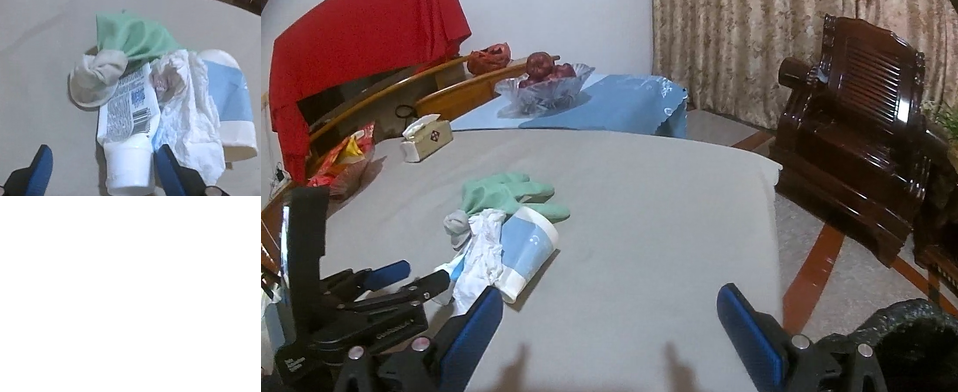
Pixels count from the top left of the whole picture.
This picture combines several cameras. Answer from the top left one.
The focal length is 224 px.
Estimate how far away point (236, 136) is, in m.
0.130
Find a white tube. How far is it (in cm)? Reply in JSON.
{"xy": [126, 125], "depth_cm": 14.5}
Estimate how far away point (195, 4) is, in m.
0.344
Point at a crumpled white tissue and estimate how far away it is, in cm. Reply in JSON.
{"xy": [190, 107], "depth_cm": 13.5}
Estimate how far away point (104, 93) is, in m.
0.167
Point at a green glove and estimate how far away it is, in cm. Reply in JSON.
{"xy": [132, 35], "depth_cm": 16.2}
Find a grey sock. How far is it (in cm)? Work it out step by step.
Position in the image: (98, 74)
Edges: (75, 66), (116, 87)
Apparent span = sqrt((116 - 75)^2 + (87 - 66)^2) = 46 px
Physical span: about 3.4 cm
Distance = focal length * physical span / apparent span = 224 * 3.4 / 46 = 16.6 cm
